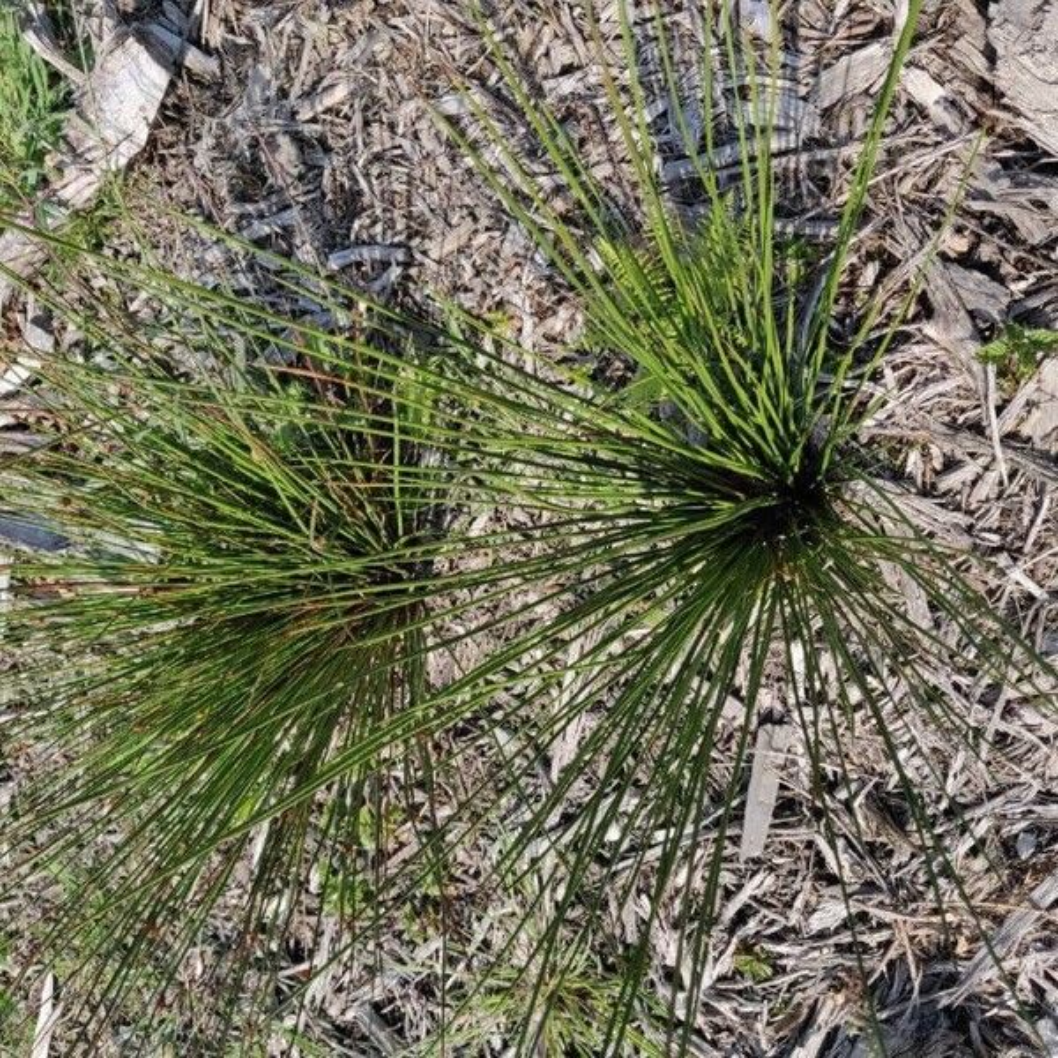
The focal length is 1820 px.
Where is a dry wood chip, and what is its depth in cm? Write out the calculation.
Location: (764, 787)
Opposite edges: (748, 859), (778, 723)
Apparent size = sqrt((778 - 748)^2 + (859 - 723)^2) = 139 px
Actual size: about 9.0 cm
Depth = focal length * actual size / apparent size = 1820 * 9.0 / 139 = 117.8 cm
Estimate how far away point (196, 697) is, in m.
1.13
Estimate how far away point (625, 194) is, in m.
1.19
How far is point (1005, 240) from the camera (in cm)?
111.6
